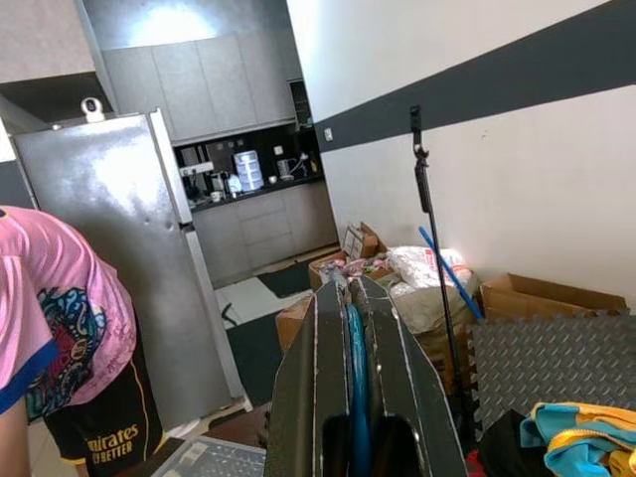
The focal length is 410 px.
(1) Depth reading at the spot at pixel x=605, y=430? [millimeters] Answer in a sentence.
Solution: The camera's distance to the spot at pixel x=605, y=430 comes out to 504 mm.
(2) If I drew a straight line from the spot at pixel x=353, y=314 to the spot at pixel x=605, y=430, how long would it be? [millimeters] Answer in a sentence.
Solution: Taking depth into account, the spot at pixel x=353, y=314 and the spot at pixel x=605, y=430 are 587 mm apart.
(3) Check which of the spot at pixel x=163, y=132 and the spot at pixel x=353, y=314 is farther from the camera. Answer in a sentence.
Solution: From the camera's viewpoint, the farther of the spot at pixel x=163, y=132 and the spot at pixel x=353, y=314 is the spot at pixel x=163, y=132.
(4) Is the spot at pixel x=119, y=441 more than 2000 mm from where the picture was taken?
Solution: nope
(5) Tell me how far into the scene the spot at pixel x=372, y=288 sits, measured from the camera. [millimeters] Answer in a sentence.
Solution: From where the picture was taken, the spot at pixel x=372, y=288 is about 101 mm away.
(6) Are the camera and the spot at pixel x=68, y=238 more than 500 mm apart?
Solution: yep
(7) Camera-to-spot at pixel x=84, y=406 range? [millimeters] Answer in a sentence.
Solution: From where the picture was taken, the spot at pixel x=84, y=406 is about 851 mm away.
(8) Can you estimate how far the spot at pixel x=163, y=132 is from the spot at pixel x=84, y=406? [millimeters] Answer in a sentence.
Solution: distance from the spot at pixel x=84, y=406 to the spot at pixel x=163, y=132 is roughly 1168 mm
